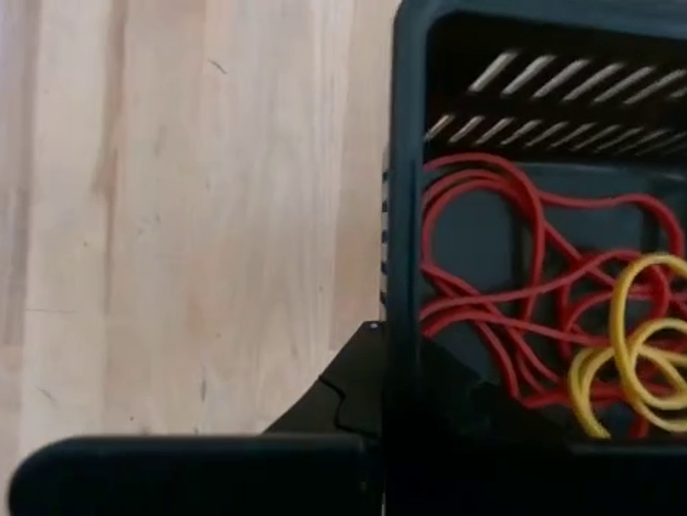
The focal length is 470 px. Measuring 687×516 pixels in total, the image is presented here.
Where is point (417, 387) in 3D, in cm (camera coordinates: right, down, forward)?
(1.2, 2.1, 7.6)

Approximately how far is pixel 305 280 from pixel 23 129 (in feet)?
0.628

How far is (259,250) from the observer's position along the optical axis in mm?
299

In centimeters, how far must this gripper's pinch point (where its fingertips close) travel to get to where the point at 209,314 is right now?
20.9

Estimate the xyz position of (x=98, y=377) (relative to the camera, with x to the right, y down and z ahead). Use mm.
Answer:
(-152, 74, 283)

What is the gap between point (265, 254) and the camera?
29.9 centimetres

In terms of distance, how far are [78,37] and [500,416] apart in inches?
12.50

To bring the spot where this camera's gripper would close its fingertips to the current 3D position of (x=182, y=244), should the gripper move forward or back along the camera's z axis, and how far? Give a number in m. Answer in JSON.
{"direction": "forward", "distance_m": 0.181}

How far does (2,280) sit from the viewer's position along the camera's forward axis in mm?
271

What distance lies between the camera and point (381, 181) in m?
0.312

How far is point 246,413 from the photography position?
0.301 meters

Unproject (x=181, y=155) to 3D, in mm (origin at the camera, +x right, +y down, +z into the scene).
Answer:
(-101, -64, 288)

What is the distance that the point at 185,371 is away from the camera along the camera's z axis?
0.960ft

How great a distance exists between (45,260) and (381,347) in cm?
26.5

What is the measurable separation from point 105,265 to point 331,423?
26.5cm

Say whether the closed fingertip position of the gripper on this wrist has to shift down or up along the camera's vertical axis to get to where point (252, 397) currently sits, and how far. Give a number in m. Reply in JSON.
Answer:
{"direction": "down", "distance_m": 0.072}

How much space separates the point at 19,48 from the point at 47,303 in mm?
152

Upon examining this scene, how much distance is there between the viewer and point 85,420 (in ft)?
0.926

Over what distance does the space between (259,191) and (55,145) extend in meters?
0.124

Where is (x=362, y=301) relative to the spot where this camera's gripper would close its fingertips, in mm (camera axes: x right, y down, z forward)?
(4, 10, 203)

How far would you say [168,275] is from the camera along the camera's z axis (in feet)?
0.947

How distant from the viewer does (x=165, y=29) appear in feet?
0.929
